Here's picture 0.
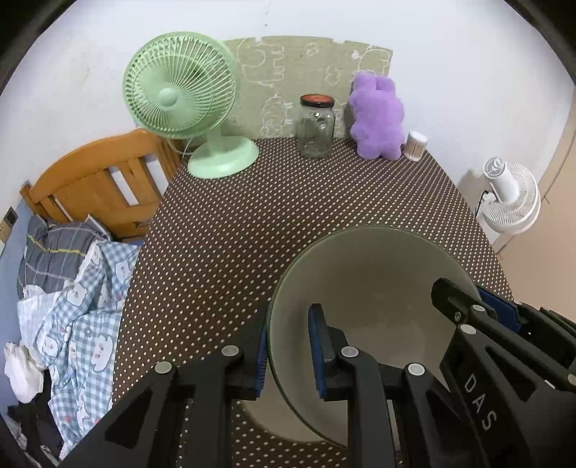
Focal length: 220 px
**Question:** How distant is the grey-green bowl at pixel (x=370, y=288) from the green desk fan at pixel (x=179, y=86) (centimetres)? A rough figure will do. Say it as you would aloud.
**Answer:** thirty-six centimetres

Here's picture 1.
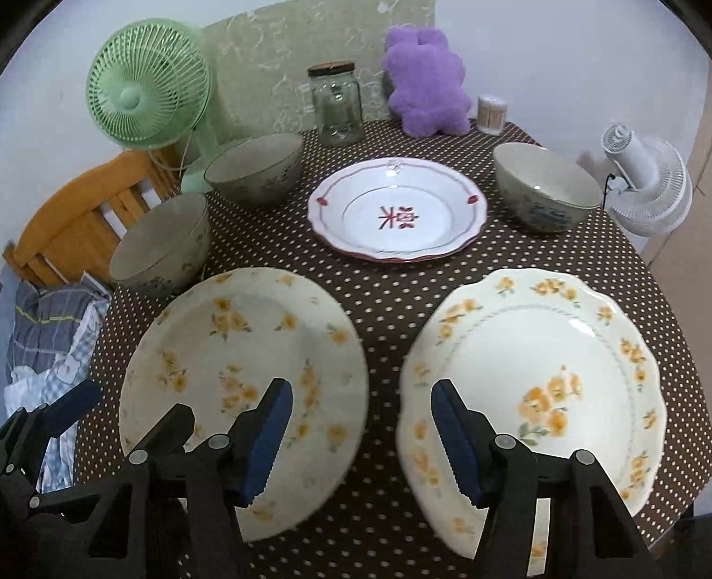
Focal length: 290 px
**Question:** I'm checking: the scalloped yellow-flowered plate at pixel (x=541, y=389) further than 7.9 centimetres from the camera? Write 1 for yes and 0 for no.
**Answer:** 1

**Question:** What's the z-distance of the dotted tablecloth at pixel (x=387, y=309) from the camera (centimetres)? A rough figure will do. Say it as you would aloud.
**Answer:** twenty-three centimetres

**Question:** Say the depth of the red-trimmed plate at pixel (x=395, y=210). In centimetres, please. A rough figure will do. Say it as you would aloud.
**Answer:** thirty centimetres

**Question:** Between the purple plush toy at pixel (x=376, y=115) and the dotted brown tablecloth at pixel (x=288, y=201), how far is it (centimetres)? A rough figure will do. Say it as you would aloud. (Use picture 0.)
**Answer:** twenty-nine centimetres

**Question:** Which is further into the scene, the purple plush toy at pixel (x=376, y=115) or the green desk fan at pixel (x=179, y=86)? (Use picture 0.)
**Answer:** the purple plush toy

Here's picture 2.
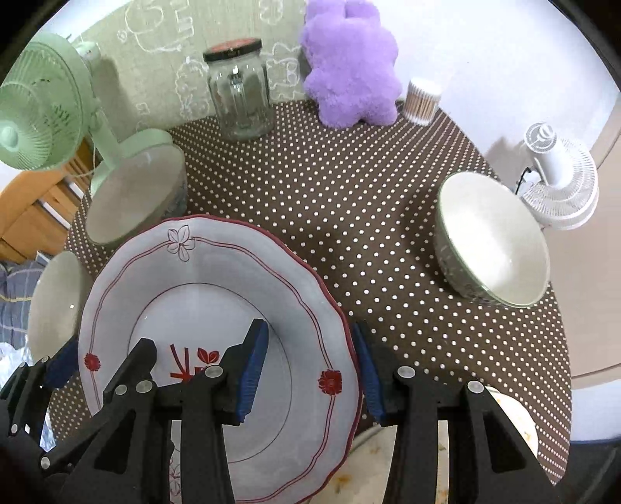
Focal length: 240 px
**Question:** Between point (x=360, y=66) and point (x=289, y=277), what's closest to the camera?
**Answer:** point (x=289, y=277)

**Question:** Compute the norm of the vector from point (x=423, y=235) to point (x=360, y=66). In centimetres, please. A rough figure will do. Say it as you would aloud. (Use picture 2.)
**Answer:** twenty-three centimetres

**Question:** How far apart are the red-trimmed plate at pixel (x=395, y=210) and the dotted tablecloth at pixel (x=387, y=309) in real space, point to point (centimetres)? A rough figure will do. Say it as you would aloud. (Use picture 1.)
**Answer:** twelve centimetres

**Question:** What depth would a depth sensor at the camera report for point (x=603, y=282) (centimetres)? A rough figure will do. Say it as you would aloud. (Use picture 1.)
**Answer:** twenty-two centimetres

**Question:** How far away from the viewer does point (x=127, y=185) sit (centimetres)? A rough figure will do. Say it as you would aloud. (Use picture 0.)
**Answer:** fifty-eight centimetres

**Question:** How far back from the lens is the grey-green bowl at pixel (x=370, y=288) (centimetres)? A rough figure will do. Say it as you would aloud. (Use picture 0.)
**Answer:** thirteen centimetres

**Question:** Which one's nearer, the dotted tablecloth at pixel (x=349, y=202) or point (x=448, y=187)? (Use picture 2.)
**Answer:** point (x=448, y=187)

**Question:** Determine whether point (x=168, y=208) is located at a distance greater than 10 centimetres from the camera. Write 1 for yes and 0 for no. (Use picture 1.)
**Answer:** 1

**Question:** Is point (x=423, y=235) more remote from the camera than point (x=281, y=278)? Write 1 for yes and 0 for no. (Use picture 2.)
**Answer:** 1

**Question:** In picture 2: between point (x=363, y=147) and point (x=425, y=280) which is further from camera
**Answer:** point (x=363, y=147)

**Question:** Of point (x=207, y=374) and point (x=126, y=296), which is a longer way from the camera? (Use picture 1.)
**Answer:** point (x=126, y=296)

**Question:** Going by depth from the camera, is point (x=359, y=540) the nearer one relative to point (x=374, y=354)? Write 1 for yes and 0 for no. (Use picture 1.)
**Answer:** 1

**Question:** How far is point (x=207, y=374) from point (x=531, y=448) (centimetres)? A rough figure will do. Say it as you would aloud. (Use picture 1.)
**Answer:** twenty-four centimetres

